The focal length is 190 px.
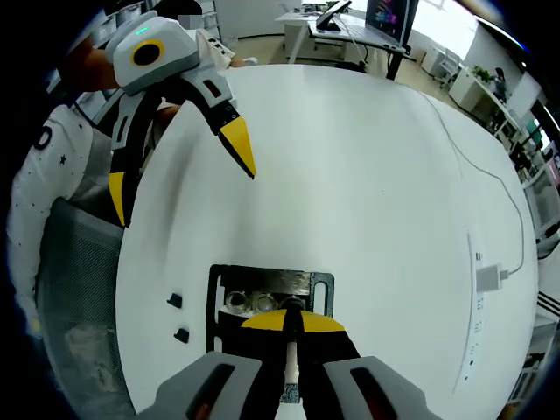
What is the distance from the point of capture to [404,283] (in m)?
0.189

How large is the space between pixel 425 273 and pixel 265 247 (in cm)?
21.2

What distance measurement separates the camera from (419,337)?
16.3 cm

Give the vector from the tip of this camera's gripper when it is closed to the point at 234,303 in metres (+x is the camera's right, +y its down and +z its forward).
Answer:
(-0.050, 0.007, 0.018)

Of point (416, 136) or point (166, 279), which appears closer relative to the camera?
point (166, 279)

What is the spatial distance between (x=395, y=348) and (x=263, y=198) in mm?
255

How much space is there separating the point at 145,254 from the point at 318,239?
23.7cm

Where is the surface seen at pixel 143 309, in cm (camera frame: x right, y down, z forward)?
(-20.0, 12.0, 17.8)

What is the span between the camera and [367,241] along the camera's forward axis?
208 millimetres

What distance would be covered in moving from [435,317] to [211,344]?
289mm

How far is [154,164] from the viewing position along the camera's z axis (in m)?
0.255

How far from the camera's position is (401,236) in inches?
8.23

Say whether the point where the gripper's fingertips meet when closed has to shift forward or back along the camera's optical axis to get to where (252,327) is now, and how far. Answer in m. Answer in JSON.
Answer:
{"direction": "back", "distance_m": 0.040}

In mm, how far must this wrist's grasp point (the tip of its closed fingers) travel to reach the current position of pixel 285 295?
25

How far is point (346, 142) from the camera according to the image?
258 mm

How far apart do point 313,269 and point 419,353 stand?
19.7 cm

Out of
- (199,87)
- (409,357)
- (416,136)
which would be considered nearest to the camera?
(199,87)

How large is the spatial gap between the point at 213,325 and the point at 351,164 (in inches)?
10.72

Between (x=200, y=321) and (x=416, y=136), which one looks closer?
(x=200, y=321)

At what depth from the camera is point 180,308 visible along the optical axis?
0.597 feet

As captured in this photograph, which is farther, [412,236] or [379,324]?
[412,236]

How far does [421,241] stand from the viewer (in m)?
0.206

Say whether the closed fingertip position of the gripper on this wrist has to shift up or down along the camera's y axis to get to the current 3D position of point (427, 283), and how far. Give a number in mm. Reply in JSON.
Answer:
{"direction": "down", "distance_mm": 20}

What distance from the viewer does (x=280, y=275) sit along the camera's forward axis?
15.6cm

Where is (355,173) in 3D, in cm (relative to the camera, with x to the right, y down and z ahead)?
(9.3, -6.7, 23.9)

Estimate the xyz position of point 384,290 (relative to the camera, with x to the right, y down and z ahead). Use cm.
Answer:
(11.3, 8.0, 18.8)

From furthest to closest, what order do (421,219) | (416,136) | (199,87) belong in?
(416,136)
(421,219)
(199,87)
